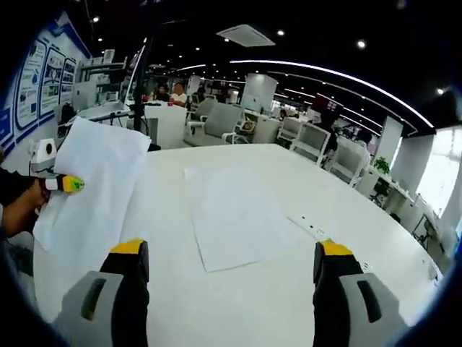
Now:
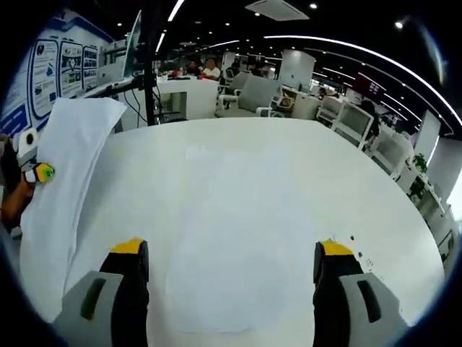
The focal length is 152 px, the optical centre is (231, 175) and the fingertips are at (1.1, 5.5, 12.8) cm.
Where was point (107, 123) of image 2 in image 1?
[141, 149]
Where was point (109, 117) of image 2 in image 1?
[141, 145]
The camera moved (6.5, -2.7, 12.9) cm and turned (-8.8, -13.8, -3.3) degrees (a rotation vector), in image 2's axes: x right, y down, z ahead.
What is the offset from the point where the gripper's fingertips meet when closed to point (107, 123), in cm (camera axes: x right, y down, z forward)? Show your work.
Same point in image 1: (141, 149)
Lens distortion: too large to triangulate
Estimated depth ≈ 15.3 cm
Right of the camera ≈ -17.6 cm
Down from the camera ≈ -7.4 cm
From the fingertips = (right, down, depth) − fingertips = (-17.6, -7.4, 15.3) − (1.1, 5.5, 12.8) = (-18.7, -12.9, 2.5) cm
Between the fingers? no
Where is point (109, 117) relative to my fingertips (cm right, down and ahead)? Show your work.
Same point in image 1: (141, 145)
Lens distortion: too large to triangulate
Estimated depth ≈ 15.5 cm
Right of the camera ≈ -17.7 cm
Down from the camera ≈ -8.4 cm
From the fingertips = (right, down, depth) − fingertips = (-17.7, -8.4, 15.5) − (1.1, 5.5, 12.8) = (-18.8, -13.9, 2.7) cm
Between the fingers? no
